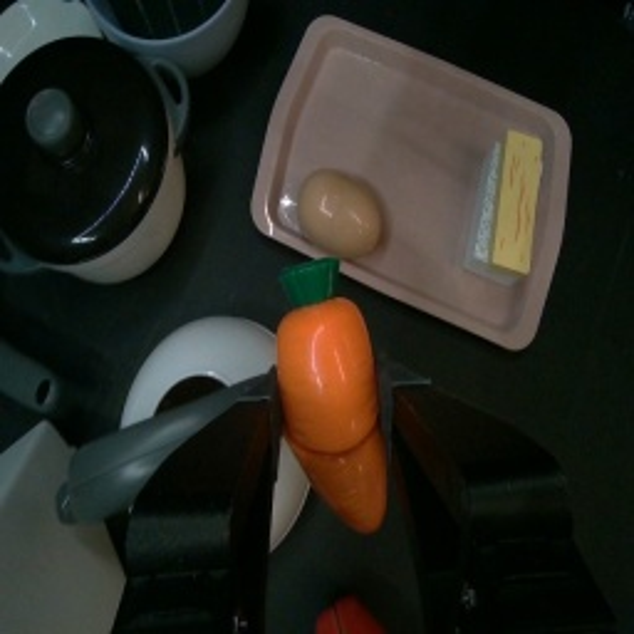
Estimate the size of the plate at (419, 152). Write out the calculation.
Real size ≈ 23.3 cm
Edges: (271, 116), (561, 243)
Apparent size = sqrt((561 - 271)^2 + (243 - 116)^2) = 317 px
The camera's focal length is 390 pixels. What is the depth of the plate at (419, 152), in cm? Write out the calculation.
Depth = focal length * real size / apparent size = 390 * 23.3 / 317 = 28.7 cm
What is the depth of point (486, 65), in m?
0.323
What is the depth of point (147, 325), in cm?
27.8
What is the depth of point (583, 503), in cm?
27.4
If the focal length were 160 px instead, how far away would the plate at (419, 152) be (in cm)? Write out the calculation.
Depth = focal length * real size / apparent size = 160 * 23.3 / 317 = 11.8 cm
